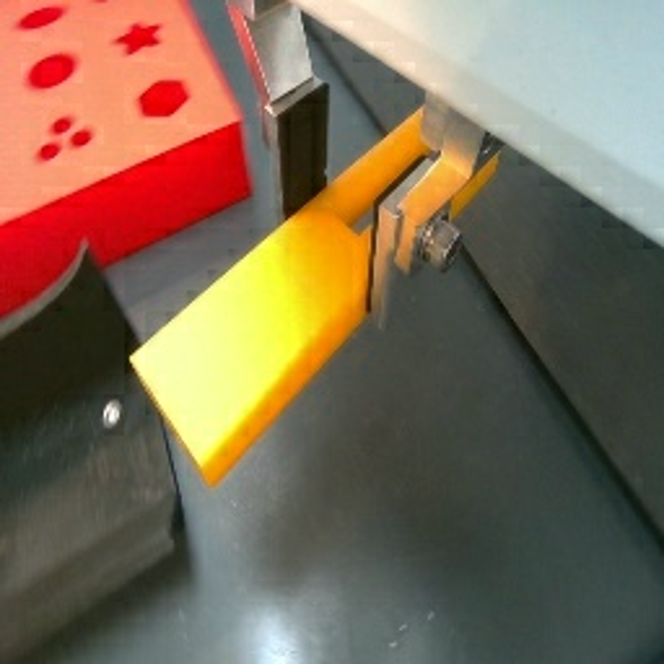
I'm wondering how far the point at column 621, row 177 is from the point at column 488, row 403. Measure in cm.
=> The vector from the point at column 488, row 403 to the point at column 621, row 177 has a length of 18.4cm.
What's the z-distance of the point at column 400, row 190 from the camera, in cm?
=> Seen from the camera, the point at column 400, row 190 lies at a depth of 11.5cm.
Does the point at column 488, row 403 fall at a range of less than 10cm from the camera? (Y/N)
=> N.
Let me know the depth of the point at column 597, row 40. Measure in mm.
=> The camera sees the point at column 597, row 40 at a depth of 53mm.
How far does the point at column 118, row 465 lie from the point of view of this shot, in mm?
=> From the lens, the point at column 118, row 465 is about 213mm away.
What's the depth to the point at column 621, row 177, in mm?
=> Relative to the camera, the point at column 621, row 177 sits at a depth of 58mm.
